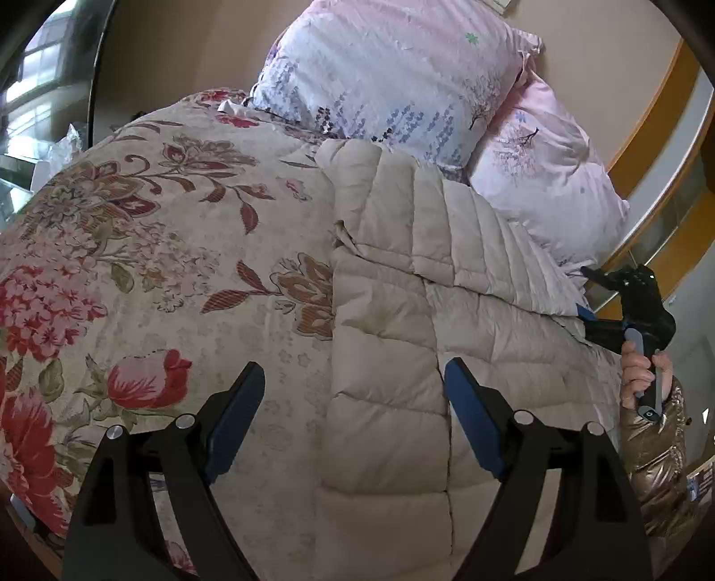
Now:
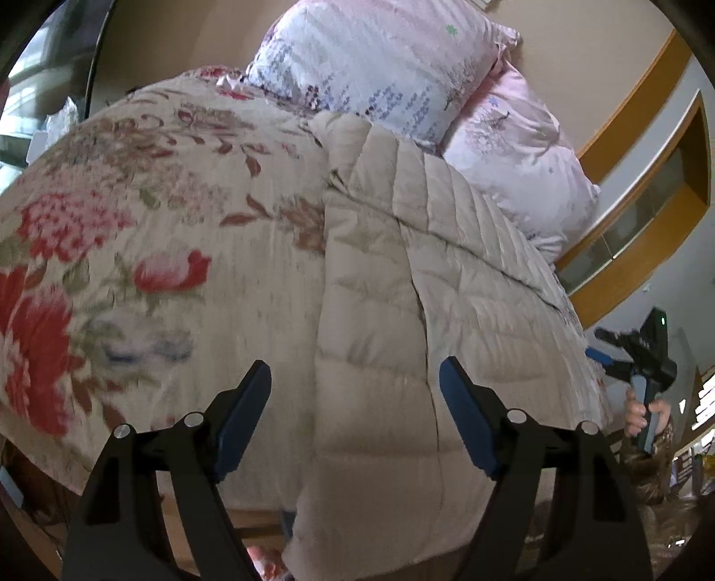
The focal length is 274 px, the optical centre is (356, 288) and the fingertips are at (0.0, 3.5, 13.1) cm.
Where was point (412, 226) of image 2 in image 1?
[436, 282]
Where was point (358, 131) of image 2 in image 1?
[366, 163]
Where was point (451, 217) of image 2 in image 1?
[478, 260]
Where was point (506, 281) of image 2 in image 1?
[540, 327]
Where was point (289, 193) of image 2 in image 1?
[291, 252]
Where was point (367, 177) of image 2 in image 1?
[380, 224]
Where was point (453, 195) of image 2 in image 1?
[480, 230]
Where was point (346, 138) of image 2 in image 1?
[353, 175]
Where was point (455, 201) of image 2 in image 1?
[482, 238]
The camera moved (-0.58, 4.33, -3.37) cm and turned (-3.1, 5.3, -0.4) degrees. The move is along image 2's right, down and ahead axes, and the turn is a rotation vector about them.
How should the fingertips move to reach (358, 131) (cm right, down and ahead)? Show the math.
In image 1: (366, 163)
Lens distortion: too large to triangulate
Estimated depth ~ 27.9 cm
Right of the camera ~ 0.2 cm
Down from the camera ~ -18.1 cm
From the fingertips = (right, down, depth) - fingertips = (0.2, -18.1, 27.9) - (0.0, 3.5, 13.1) = (0.2, -21.6, 14.8) cm
Between the fingers? no
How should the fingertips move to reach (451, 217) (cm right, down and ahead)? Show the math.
In image 1: (478, 260)
Lens distortion: too large to triangulate
Estimated depth ~ 28.2 cm
Right of the camera ~ 10.4 cm
Down from the camera ~ -7.8 cm
From the fingertips = (right, down, depth) - fingertips = (10.4, -7.8, 28.2) - (0.0, 3.5, 13.1) = (10.4, -11.3, 15.1) cm
Between the fingers? no
